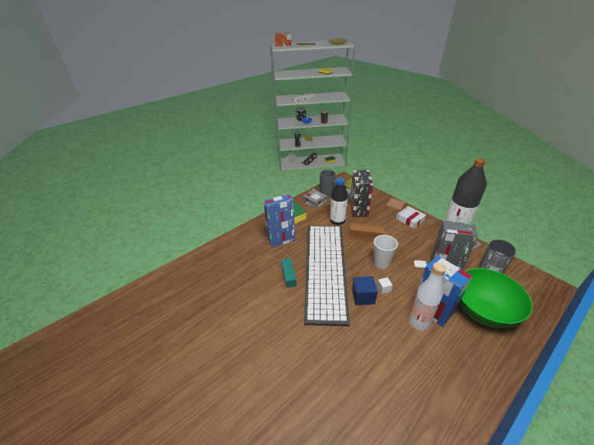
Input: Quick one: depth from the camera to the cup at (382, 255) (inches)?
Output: The cup at (382, 255) sits about 40.4 inches away.
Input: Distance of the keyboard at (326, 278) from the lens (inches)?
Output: 40.8 inches, roughly.
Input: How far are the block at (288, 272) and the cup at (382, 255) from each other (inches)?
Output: approx 12.2 inches
